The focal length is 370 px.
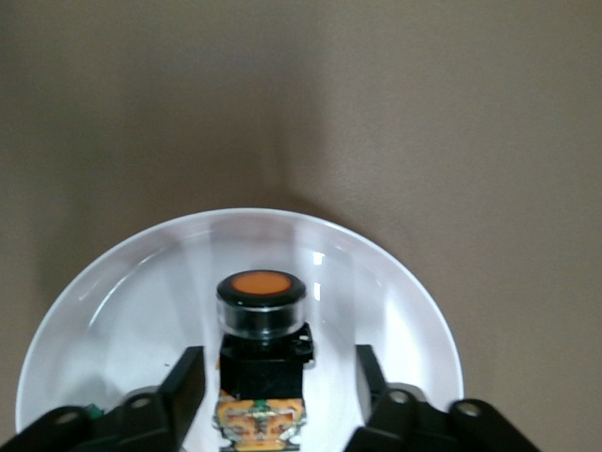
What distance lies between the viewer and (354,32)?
0.481 ft

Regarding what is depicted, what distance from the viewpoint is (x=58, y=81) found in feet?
0.460

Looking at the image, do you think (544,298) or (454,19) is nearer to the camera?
(454,19)

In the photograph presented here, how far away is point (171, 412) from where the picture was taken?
0.118 meters

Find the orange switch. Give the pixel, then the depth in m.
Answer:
[261,326], 0.127 m

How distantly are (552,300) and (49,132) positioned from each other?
0.237m

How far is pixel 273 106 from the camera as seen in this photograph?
14.9 centimetres

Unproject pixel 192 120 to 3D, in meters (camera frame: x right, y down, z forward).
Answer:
(-0.045, -0.044, 0.147)

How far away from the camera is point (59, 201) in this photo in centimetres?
14.8

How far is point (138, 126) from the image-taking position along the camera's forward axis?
0.146 m

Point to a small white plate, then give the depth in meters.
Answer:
[113,283], 0.147 meters

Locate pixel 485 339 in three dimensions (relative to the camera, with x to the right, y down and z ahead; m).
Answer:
(0.089, 0.055, 0.177)

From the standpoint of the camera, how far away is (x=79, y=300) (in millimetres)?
144

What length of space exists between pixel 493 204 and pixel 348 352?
9.4 cm

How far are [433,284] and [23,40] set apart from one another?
19.6 centimetres

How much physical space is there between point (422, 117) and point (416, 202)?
37 mm

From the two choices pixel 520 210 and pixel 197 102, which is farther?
pixel 520 210

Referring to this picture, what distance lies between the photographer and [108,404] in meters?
0.154
